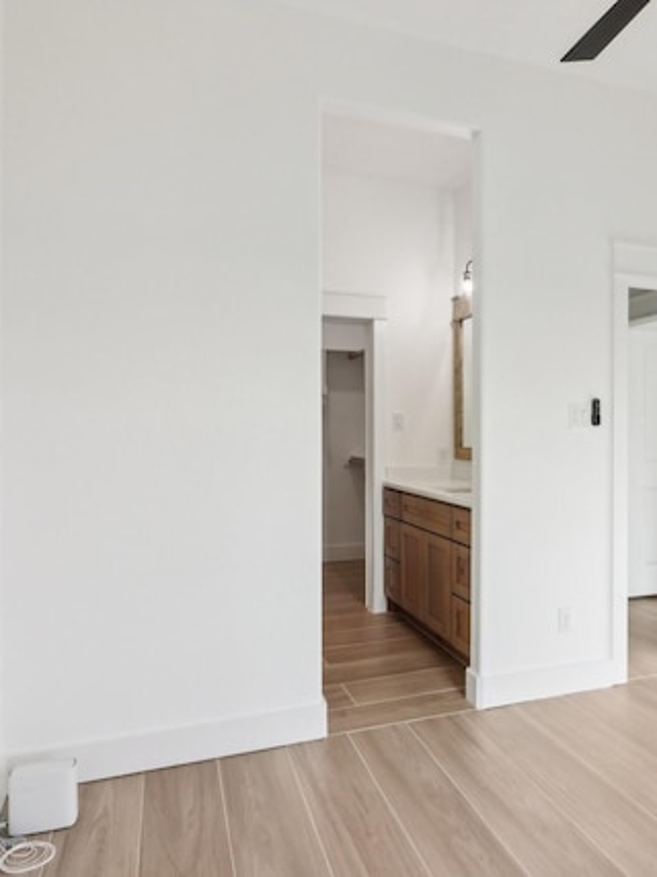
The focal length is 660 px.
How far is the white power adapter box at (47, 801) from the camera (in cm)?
204.5
